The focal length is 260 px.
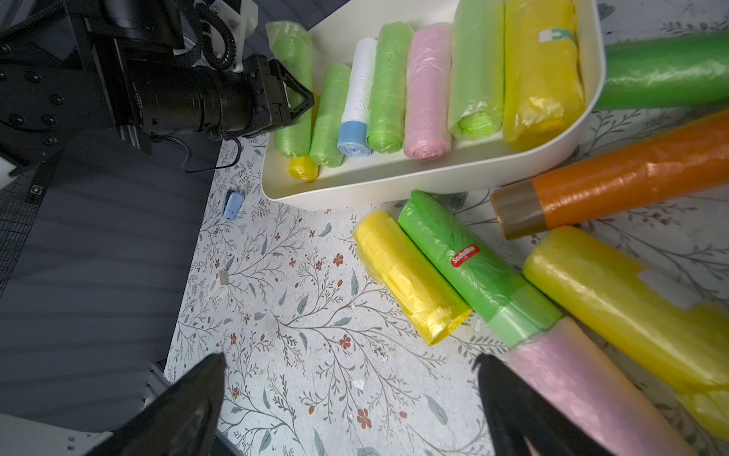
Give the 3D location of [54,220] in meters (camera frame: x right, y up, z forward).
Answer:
(-0.576, 0.006, 0.492)

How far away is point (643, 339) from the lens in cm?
14.8

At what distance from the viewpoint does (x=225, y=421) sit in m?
0.404

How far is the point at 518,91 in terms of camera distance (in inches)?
8.52

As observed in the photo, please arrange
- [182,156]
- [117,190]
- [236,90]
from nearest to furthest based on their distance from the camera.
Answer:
[236,90] → [117,190] → [182,156]

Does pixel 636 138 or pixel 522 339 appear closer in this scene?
pixel 522 339

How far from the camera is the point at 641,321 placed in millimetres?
149

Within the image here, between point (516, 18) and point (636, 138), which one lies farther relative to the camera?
point (516, 18)

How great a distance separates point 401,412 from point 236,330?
31.4cm

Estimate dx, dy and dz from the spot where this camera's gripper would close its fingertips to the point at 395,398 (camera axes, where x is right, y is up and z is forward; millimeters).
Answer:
(43, -116, 166)

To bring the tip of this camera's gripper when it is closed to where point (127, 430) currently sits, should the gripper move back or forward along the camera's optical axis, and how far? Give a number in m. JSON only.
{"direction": "back", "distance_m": 0.033}

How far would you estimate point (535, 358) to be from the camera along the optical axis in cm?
16.9

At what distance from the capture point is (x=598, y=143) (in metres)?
0.213

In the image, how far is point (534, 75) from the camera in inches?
8.22

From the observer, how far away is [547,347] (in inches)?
6.59

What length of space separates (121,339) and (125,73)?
622mm

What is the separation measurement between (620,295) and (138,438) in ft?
0.772

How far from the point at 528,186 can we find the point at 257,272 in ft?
1.341

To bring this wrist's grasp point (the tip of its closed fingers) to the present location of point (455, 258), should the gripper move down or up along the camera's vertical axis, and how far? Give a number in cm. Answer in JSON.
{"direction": "up", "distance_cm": 2.3}

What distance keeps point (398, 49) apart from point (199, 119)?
23.1 cm

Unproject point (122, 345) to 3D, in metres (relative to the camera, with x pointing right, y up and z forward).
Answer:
(-0.516, -0.255, 0.572)

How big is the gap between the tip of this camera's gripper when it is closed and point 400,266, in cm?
15.5

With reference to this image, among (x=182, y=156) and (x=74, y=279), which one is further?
(x=182, y=156)

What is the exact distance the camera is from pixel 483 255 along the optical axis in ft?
0.696

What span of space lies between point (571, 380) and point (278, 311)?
1.137 ft

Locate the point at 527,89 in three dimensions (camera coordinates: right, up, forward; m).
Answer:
(0.144, 0.102, 0.209)

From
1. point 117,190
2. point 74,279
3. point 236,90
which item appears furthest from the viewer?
point 117,190
